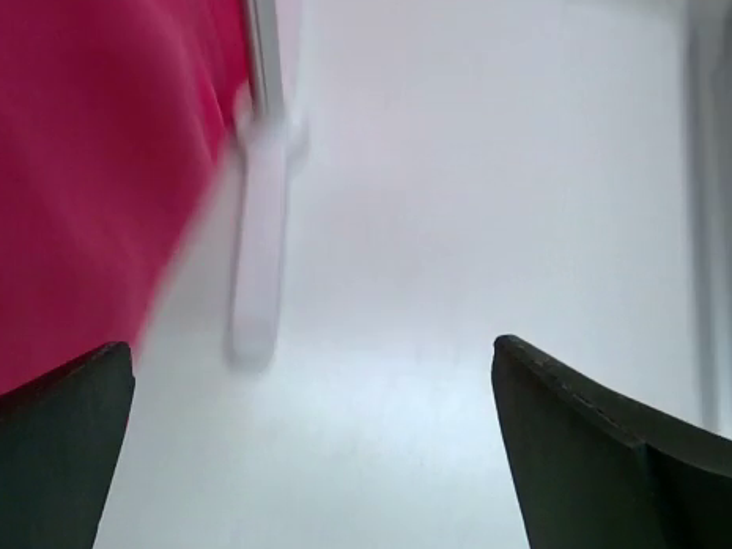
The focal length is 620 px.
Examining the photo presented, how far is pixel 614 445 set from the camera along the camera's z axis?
0.085 meters

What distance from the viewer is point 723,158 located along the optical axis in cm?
52.9

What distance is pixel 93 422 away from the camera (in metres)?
0.121

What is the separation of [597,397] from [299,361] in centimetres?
33.2

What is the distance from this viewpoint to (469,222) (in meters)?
0.473

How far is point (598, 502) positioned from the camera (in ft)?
0.297

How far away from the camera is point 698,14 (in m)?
0.579

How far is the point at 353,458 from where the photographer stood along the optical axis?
1.330 ft

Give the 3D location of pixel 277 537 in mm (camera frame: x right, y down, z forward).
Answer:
(-55, 163, 384)

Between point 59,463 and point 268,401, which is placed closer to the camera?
point 59,463

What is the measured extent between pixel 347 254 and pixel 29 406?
359 millimetres

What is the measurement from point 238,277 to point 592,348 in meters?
0.255

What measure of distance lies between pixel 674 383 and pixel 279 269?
291 millimetres

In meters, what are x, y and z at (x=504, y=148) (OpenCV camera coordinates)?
(0.109, -0.100, 0.499)

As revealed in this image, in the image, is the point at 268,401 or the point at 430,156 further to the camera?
the point at 430,156

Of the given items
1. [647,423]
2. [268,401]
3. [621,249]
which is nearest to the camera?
[647,423]

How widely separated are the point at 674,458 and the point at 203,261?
0.392m

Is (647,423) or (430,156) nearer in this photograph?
(647,423)

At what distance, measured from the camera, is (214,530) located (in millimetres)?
380

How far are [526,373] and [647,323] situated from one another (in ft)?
1.253

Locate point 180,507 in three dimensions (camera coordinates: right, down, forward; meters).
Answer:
(-0.116, 0.145, 0.382)

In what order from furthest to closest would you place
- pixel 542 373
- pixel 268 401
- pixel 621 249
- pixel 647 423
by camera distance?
1. pixel 621 249
2. pixel 268 401
3. pixel 542 373
4. pixel 647 423

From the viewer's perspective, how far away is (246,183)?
443mm
